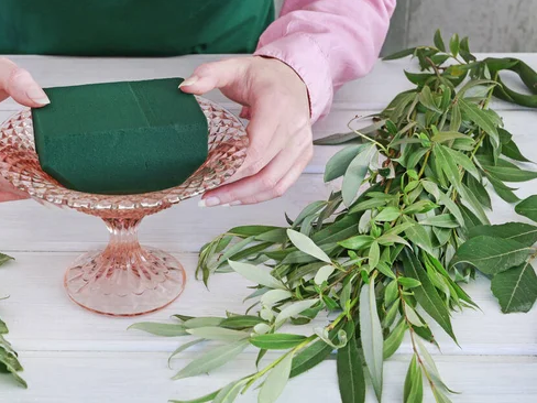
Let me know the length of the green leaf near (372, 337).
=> 9.2 cm, roughly.
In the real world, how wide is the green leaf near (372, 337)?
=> I'd put it at 1.7 cm.
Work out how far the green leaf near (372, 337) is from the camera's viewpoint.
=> The camera is 104.4 cm from the green leaf near (372, 337).
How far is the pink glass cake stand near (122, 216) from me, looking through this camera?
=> 110.3 cm or so.
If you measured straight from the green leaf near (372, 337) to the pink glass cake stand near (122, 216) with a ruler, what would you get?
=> roughly 23.0 cm
